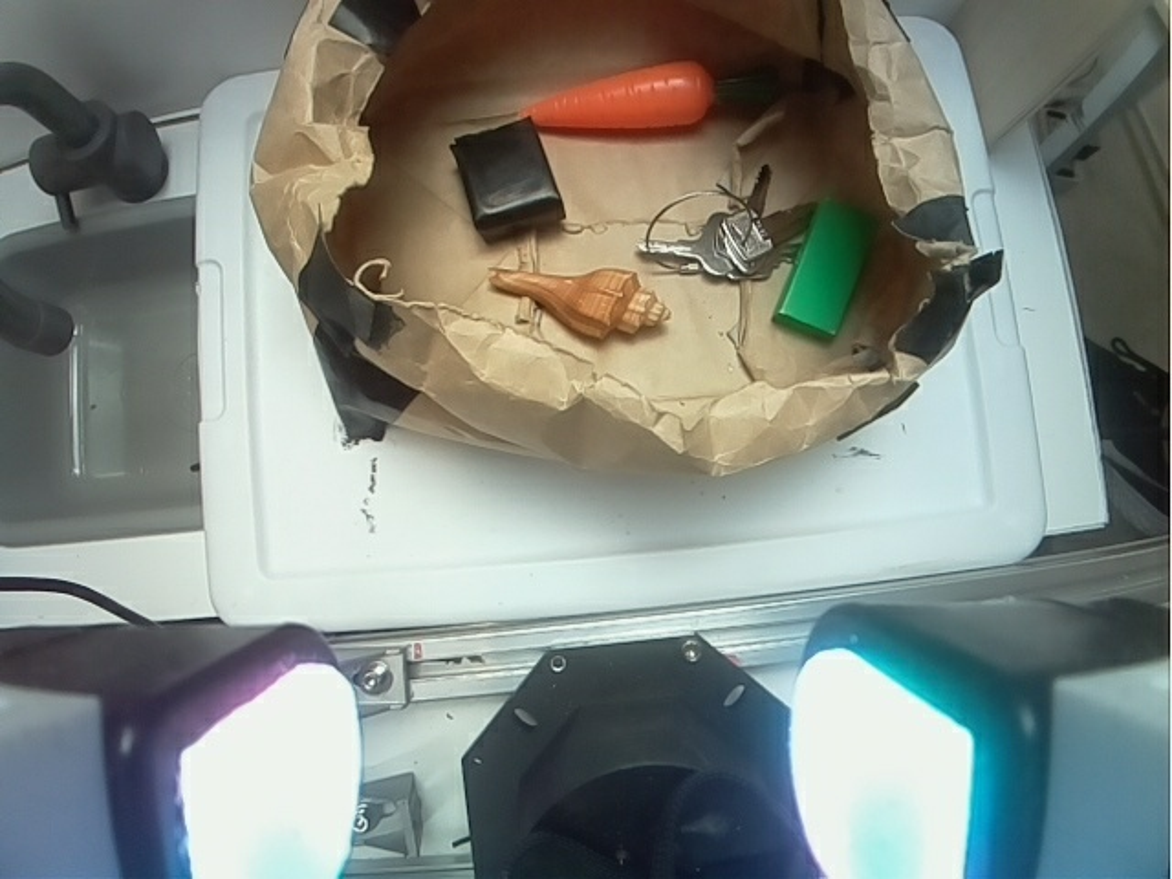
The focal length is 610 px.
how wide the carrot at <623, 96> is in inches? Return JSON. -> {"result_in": 1.0}
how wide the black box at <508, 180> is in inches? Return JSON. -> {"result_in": 1.6}
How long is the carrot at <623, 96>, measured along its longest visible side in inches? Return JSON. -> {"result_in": 3.7}
